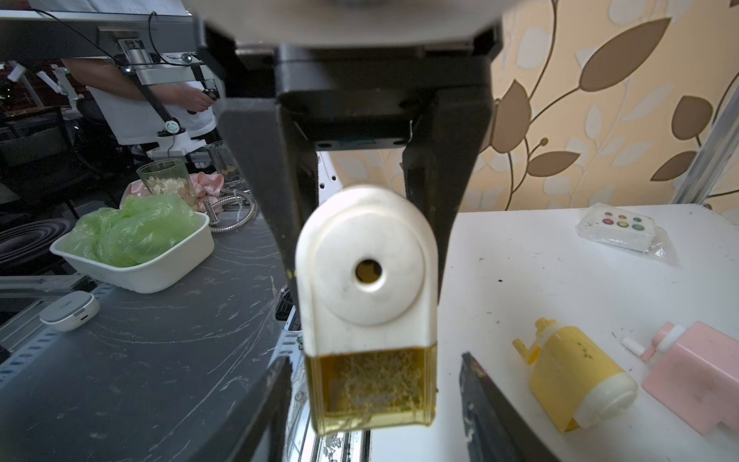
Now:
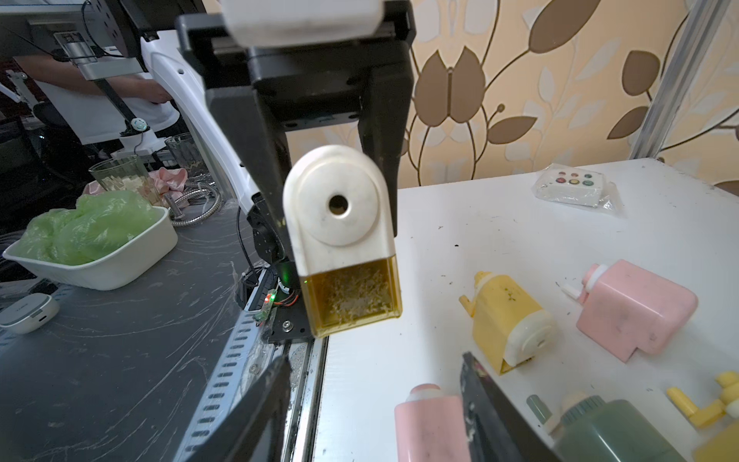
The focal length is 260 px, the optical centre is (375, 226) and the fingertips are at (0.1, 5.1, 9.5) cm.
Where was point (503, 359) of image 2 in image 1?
[572, 418]
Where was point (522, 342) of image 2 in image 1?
[602, 406]
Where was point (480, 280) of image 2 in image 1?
[545, 329]
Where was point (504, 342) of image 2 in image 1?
[578, 401]
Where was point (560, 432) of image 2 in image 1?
out of view
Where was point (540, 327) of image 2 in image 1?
[623, 392]
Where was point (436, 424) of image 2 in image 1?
out of view
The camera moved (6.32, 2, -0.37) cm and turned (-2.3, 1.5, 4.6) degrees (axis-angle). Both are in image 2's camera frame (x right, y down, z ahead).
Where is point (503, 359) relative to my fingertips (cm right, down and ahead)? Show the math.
In image 1: (572, 418)
Lens distortion: small
Without the rotation = (572, 418) rotated by (2.3, -1.5, -4.6) degrees = (570, 384)
Parallax in x = 570 − 503 = 67 px
Pixels from centre = 570 − 375 = 195 px
Depth = (focal length × move right − pixels from centre × move ahead) ÷ parallax = (260 × 6.32 − 195 × (-0.37)) ÷ 67 = (1643.2 − (-72.15)) ÷ 67 = 1715.35 ÷ 67 = 25.6 cm
Right of the camera ≈ 12.5 cm
Down from the camera ≈ 12.1 cm
Offset = (right, down, depth) − fingertips = (12.5, 12.1, 25.6) − (0.1, 5.1, 9.5) = (12.4, 7.0, 16.1) cm
Would the fingertips close on that exact spot? no
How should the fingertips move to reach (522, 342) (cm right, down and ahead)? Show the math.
In image 1: (602, 406)
Lens distortion: small
Without the rotation = (602, 406) rotated by (2.3, -1.5, -4.6) degrees = (597, 370)
Parallax in x = 597 − 522 = 75 px
Pixels from centre = 597 − 375 = 222 px
Depth = (focal length × move right − pixels from centre × move ahead) ÷ parallax = (260 × 6.32 − 222 × (-0.37)) ÷ 75 = (1643.2 − (-82.14)) ÷ 75 = 1725.34 ÷ 75 = 23.0 cm
Right of the camera ≈ 13.1 cm
Down from the camera ≈ 9.6 cm
Offset = (right, down, depth) − fingertips = (13.1, 9.6, 23.0) − (0.1, 5.1, 9.5) = (13.0, 4.5, 13.5) cm
Would the fingertips close on that exact spot? no
